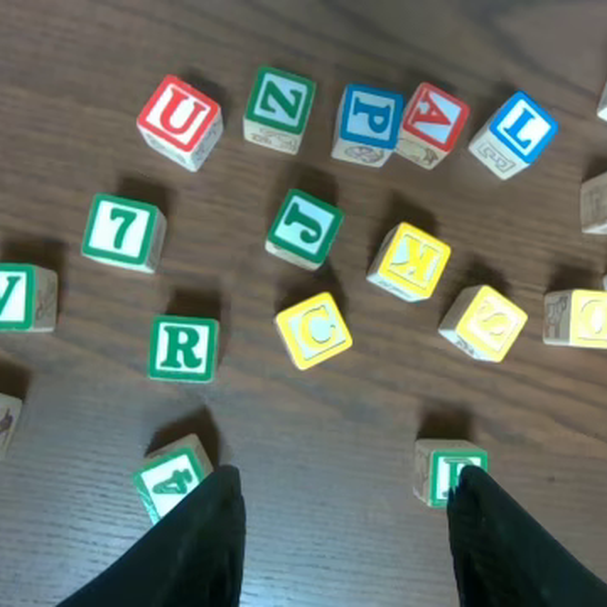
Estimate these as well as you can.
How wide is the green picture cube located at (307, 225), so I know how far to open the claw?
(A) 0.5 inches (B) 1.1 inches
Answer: (B)
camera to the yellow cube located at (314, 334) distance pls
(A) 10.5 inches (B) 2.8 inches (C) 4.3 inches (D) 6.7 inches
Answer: (A)
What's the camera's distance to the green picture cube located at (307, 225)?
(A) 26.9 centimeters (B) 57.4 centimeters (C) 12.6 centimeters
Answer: (A)
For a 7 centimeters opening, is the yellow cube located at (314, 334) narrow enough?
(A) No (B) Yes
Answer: (B)
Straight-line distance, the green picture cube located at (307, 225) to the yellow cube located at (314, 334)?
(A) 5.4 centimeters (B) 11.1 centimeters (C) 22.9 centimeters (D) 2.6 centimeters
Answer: (A)
